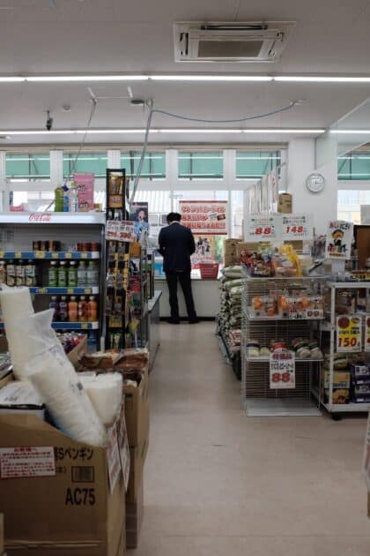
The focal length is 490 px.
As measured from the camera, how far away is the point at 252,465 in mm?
3154

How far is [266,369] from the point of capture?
4.36 m

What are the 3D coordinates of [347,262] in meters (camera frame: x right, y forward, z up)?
(1.47, 4.48, 0.14)

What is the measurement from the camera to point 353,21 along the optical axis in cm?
471

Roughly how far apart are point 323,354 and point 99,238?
2306 millimetres

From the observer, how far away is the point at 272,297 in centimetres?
398

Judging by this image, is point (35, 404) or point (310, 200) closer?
point (35, 404)

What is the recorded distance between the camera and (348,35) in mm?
5012

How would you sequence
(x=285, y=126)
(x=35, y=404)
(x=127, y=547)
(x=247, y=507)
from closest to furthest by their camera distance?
(x=35, y=404), (x=127, y=547), (x=247, y=507), (x=285, y=126)

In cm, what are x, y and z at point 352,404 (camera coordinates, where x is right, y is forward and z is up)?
(134, 396, -101)

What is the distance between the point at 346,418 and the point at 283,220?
1715 millimetres

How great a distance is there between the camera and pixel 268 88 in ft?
21.5

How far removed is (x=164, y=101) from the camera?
7.12m

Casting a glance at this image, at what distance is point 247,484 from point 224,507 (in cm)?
29

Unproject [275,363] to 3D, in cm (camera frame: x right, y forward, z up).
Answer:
(72, 396, -68)

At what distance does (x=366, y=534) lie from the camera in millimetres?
2396

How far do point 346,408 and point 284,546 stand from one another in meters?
1.86

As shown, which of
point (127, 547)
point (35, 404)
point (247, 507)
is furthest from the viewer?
point (247, 507)

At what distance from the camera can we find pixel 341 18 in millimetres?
4652

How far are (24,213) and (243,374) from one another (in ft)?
8.07

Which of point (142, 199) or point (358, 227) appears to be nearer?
point (358, 227)

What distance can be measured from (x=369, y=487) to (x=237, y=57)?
4463mm

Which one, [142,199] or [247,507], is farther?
[142,199]
